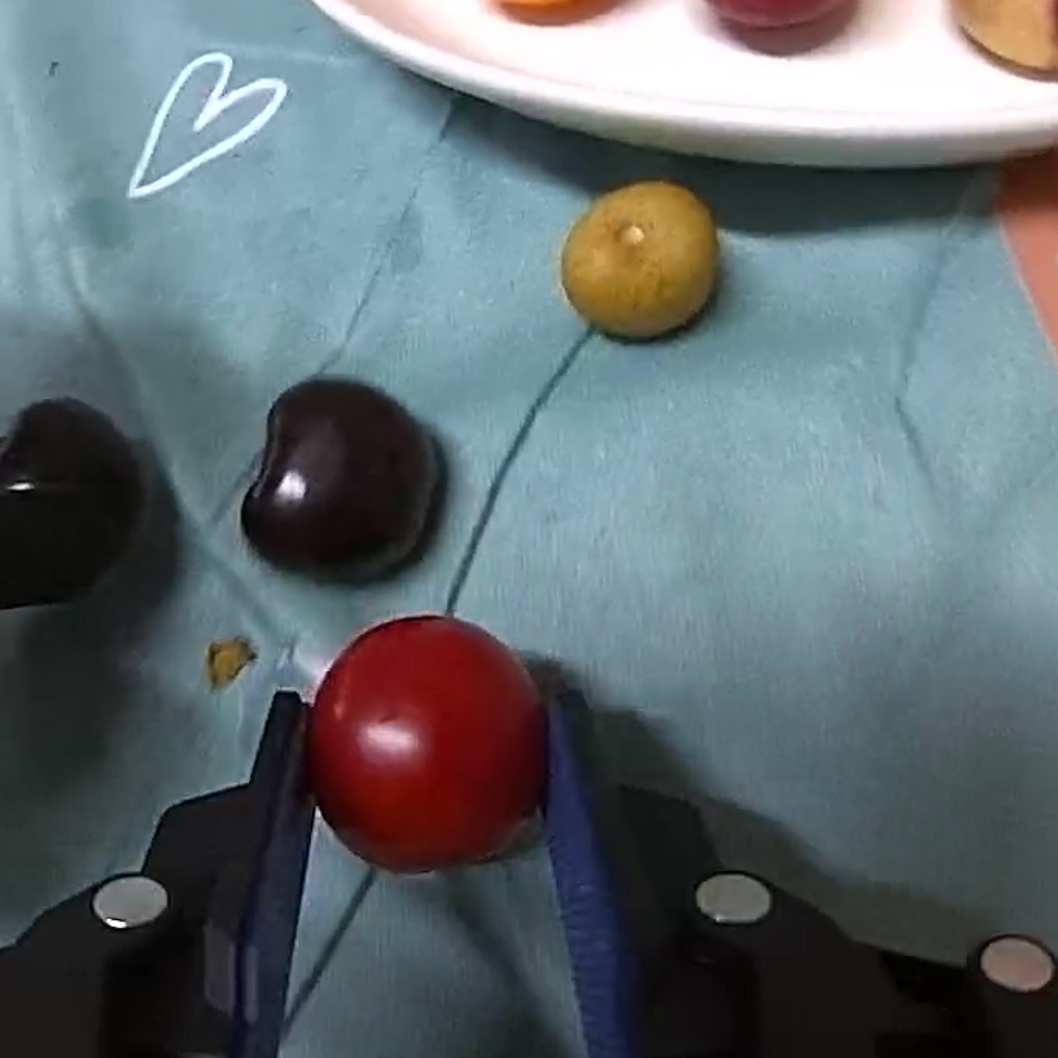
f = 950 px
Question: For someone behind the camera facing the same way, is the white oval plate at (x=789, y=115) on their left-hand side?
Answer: no

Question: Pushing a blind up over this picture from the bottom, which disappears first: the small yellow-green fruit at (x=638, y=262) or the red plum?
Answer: the red plum

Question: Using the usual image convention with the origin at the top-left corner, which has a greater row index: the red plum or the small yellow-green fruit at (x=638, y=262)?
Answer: the red plum

